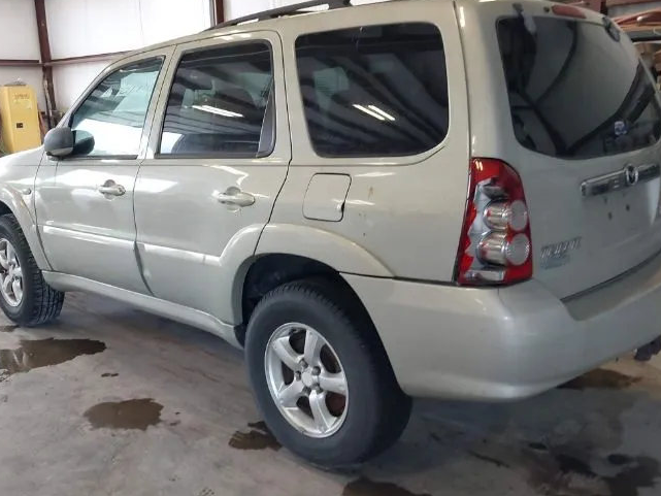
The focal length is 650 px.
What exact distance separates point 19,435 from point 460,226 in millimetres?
2133

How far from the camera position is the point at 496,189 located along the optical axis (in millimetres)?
1912

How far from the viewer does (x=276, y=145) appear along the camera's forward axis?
2437 mm

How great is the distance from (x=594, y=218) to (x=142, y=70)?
2.20 m

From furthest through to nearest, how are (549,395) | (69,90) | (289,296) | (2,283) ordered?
1. (69,90)
2. (2,283)
3. (549,395)
4. (289,296)

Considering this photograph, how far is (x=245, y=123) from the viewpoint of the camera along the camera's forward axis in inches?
102

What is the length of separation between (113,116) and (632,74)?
2.42 meters

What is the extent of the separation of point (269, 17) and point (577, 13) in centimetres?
122

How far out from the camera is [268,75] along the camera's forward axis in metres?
2.52

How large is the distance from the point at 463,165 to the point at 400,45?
0.49 meters

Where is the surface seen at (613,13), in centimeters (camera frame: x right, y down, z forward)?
(309, -257, 717)

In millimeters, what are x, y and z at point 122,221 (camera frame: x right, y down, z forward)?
(-1017, -131, 3137)

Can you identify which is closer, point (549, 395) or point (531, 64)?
point (531, 64)

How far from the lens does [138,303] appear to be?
129 inches

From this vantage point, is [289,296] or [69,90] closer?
[289,296]

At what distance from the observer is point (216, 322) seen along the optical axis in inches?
111

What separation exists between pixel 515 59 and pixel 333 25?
667 millimetres

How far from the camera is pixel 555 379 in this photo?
203cm

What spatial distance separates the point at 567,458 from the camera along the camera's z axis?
254cm

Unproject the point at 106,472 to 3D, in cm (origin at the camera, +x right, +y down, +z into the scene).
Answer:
(-86, 87, 250)

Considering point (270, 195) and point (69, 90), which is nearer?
point (270, 195)

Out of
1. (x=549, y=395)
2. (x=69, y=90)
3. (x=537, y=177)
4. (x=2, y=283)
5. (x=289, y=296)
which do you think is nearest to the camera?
(x=537, y=177)

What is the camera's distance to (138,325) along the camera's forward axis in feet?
13.6
